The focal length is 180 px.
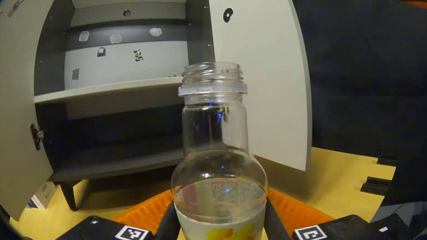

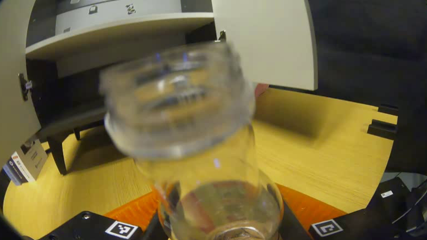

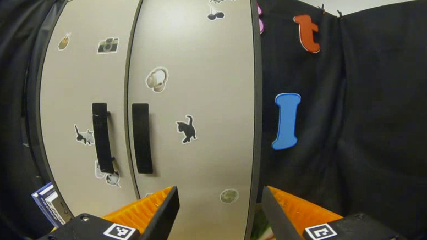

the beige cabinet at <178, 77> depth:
31.5 cm.
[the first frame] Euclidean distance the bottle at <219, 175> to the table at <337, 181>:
42.6 cm.
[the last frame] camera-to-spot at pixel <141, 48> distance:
30.0 cm.
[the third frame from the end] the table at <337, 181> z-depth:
34.3 cm.
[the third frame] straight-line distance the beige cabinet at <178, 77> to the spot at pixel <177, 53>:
5.7 cm.
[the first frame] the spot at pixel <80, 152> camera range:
44.3 cm.
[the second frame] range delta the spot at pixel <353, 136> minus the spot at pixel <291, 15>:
9.3 cm.
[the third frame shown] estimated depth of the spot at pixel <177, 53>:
31.0 cm.
